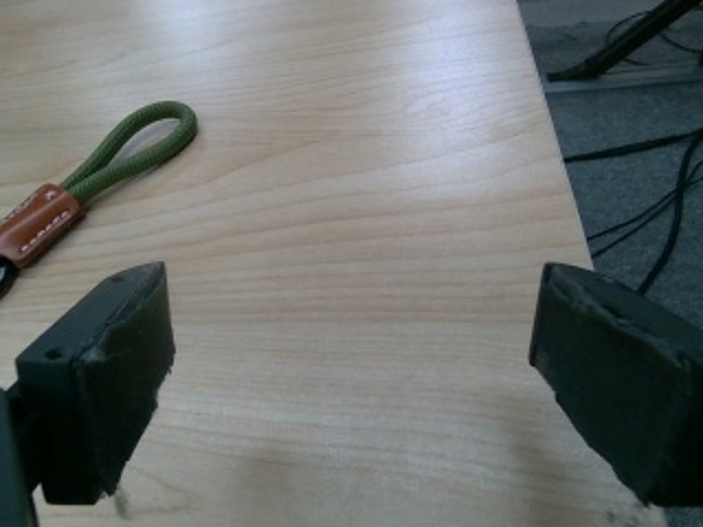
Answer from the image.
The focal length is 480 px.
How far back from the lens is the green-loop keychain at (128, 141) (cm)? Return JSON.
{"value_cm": 20.8}
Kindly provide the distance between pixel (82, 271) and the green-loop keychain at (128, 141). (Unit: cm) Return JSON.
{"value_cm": 7.5}
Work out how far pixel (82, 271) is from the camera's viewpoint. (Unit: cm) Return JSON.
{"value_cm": 16.1}
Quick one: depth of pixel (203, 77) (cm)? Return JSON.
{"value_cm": 23.5}
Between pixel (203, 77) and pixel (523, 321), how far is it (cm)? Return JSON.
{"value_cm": 19.3}
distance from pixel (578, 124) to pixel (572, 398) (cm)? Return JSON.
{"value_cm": 123.1}
